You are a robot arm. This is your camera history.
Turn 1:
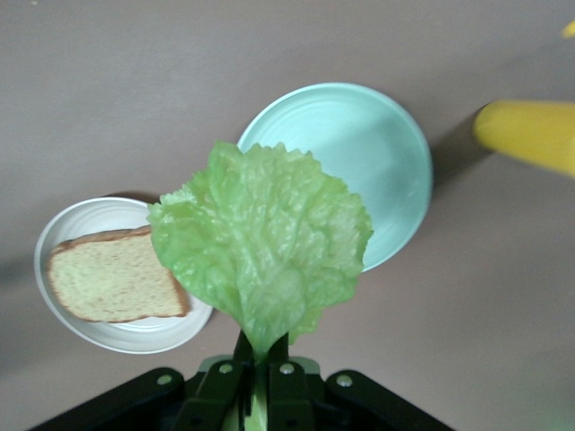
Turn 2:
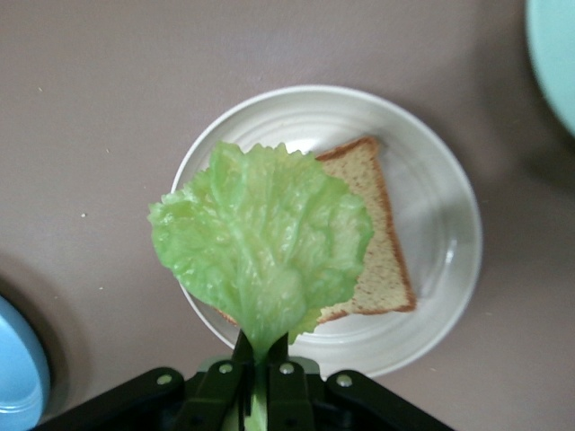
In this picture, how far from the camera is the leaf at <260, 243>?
0.141 meters.
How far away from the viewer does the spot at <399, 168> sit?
0.213 meters.
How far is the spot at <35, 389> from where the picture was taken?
0.339 meters.
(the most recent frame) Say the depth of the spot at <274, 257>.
0.141 meters.
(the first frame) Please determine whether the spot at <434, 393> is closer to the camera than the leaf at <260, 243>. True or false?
False.
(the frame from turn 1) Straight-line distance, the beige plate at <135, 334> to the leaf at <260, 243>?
0.359 meters.
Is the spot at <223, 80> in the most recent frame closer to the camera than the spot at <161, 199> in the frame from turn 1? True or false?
False.
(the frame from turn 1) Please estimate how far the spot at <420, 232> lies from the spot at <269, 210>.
0.289 meters.
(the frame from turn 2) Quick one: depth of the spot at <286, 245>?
0.140 meters.
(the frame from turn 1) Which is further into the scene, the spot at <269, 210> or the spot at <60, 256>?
The spot at <60, 256>.
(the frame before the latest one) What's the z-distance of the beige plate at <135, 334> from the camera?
0.425 meters.
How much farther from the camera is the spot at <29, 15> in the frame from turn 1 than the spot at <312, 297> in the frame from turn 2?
0.177 meters.
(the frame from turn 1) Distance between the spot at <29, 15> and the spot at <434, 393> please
0.626 meters.
